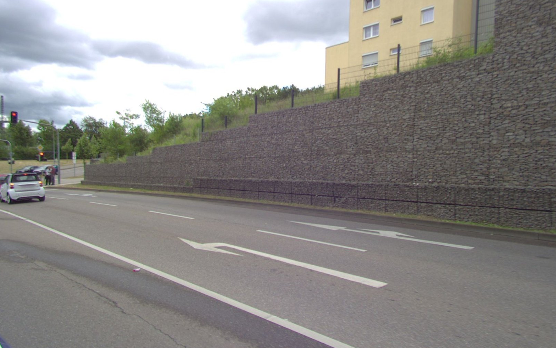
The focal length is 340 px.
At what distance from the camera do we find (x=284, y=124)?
14.4m

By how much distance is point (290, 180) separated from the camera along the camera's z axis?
13861mm

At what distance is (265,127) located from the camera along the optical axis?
15175 millimetres

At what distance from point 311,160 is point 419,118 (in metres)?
4.23

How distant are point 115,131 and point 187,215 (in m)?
23.5

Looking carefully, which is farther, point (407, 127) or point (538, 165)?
point (407, 127)

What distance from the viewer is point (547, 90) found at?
324 inches

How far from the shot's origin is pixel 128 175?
25154mm

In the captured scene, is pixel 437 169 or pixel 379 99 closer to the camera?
pixel 437 169

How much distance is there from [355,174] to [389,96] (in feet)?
8.80

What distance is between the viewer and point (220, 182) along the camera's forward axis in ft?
55.2

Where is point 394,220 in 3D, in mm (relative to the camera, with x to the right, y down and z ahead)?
(3218, 1255, 9643)

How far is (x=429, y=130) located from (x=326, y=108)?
13.0ft

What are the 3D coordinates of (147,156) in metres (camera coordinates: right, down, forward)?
(-10.32, -1.30, 26.84)

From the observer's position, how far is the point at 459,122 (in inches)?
374

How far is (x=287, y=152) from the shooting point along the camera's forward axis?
14.1 m

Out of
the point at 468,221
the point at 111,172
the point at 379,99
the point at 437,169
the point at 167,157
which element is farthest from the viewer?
the point at 111,172

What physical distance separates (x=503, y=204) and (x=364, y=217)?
11.4ft

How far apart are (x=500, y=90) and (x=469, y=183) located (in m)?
2.40

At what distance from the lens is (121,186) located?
2520cm

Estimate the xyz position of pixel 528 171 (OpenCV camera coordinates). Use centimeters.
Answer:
(596, -6, 834)

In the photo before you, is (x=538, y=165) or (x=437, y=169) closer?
(x=538, y=165)

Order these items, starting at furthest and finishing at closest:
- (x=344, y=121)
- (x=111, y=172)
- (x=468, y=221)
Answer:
(x=111, y=172)
(x=344, y=121)
(x=468, y=221)
